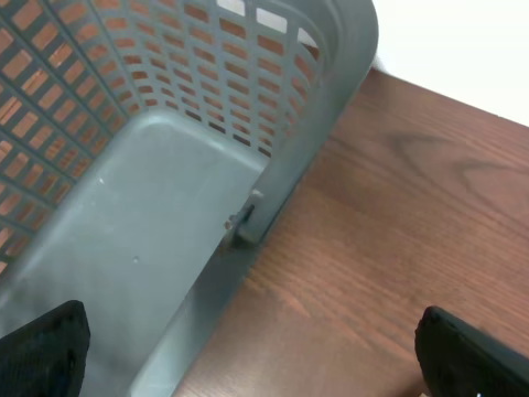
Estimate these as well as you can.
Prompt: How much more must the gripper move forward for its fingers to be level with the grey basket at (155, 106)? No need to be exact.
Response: 0.39 m

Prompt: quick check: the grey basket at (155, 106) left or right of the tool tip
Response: Left

